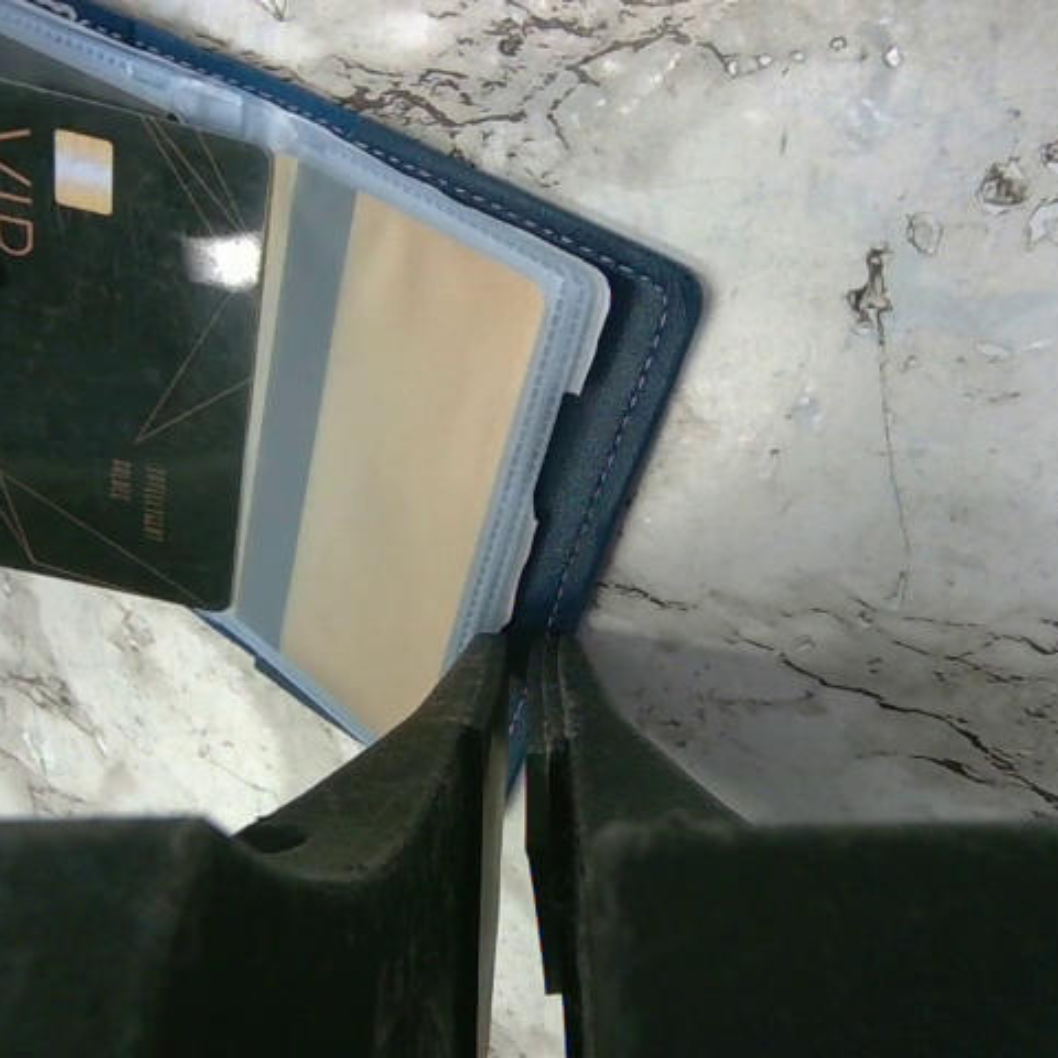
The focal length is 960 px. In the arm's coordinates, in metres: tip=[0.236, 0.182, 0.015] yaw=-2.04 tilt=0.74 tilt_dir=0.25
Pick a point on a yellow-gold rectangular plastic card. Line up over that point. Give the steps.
Yellow-gold rectangular plastic card: at (400, 441)
Going straight down, the gripper lands at: (543, 639)
Error right in the image: about -0.018 m
Error up in the image: about 0.033 m
Image right, in the arm's axes = (cos(yaw), sin(yaw)) = (cos(-2.04), sin(-2.04)) = (-0.452, -0.892)
Image up, in the arm's axes = (-sin(yaw), cos(yaw)) = (0.892, -0.452)
Move = error right * image right + error up * image up = -0.018 * (-0.452, -0.892) + 0.033 * (0.892, -0.452) = (0.038, 0.001) m
New position = tip + move = (0.236, 0.182) + (0.038, 0.001) = (0.274, 0.183) m
Length of the move = sqrt(0.038^2 + 0.001^2) = 0.038 m
Lined up before moving (within 0.02 m)? 0.038 >= 0.02, so no
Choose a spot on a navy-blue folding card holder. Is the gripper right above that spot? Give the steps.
Navy-blue folding card holder: at (631, 375)
Going straight down, the gripper lands at: (543, 639)
Error right in the image: about 0.017 m
Error up in the image: about 0.044 m
Image right, in the arm's axes = (cos(yaw), sin(yaw)) = (cos(-2.04), sin(-2.04)) = (-0.452, -0.892)
Image up, in the arm's axes = (-sin(yaw), cos(yaw)) = (0.892, -0.452)
Move = error right * image right + error up * image up = 0.017 * (-0.452, -0.892) + 0.044 * (0.892, -0.452) = (0.032, -0.035) m
New position = tip + move = (0.236, 0.182) + (0.032, -0.035) = (0.268, 0.147) m
Length of the move = sqrt(0.032^2 + (-0.035)^2) = 0.047 m
Lined up (within 0.02 m)? 0.047 >= 0.02, so no
